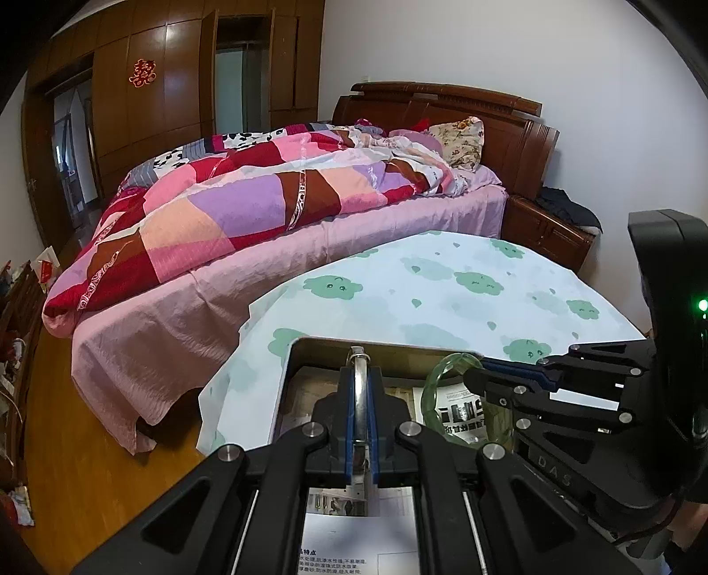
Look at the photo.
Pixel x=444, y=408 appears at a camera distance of 7.8 in.
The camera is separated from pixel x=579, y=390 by 4.5 in.
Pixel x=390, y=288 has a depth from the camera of 12.2 in.
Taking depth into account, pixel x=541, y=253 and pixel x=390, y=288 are 51.6 in apart.
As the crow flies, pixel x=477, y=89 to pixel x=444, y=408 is 75.6 in.
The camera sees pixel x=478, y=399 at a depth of 7.7 in.
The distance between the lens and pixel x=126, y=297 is 18.1 in.
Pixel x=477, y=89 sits 47.5 in from the camera.
